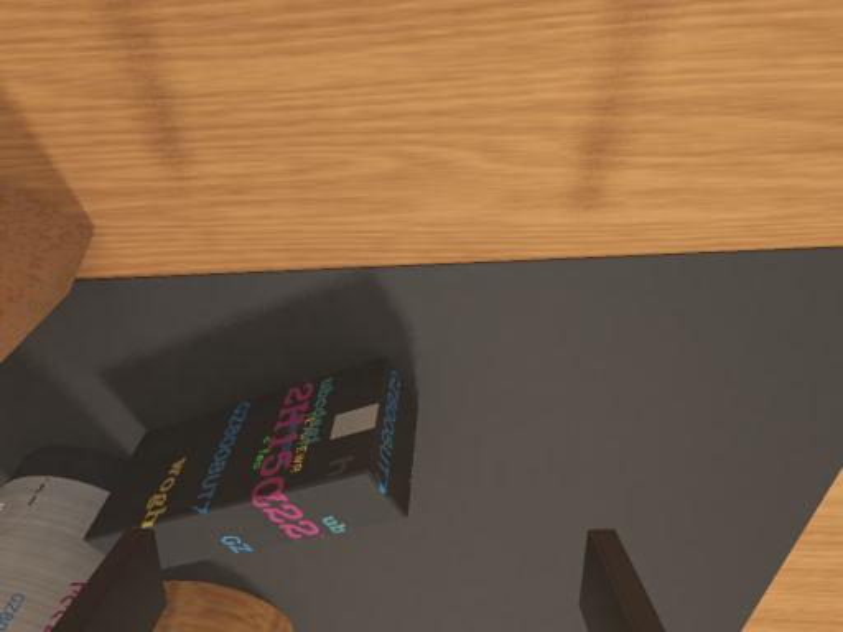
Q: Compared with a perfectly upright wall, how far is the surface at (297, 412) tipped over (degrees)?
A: 0°
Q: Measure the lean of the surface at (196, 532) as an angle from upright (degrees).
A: 90°
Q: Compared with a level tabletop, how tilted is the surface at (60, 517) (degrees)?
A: 90°
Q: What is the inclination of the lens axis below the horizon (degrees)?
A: 51°
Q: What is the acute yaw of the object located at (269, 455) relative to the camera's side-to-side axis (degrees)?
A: 25°
